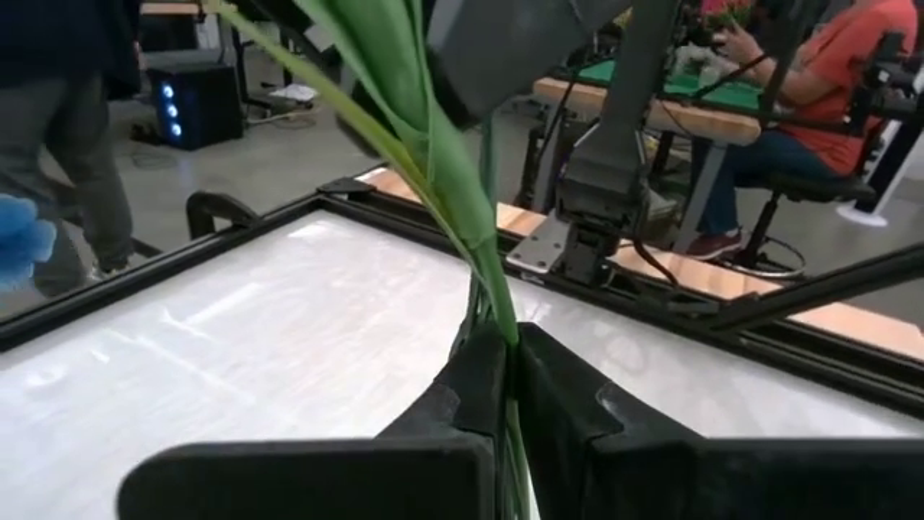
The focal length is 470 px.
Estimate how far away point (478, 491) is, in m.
0.036
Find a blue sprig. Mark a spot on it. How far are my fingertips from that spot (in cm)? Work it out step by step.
Where the fingertips would meet: pixel (510, 346), depth ≈ 11.0 cm
Blue sprig: pixel (26, 233), depth ≈ 19.1 cm
Forward = object depth - fingertip depth = 19.1 - 11.0 = 8.1 cm
Right of the fingertips ≈ -19.1 cm
Down from the fingertips ≈ -3.2 cm
Distance = √(forward² + right² + down²) = √(8.1² + (-19.1)² + (-3.2)²) = 21.0 cm
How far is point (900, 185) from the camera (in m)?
3.297
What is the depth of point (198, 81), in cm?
286.2
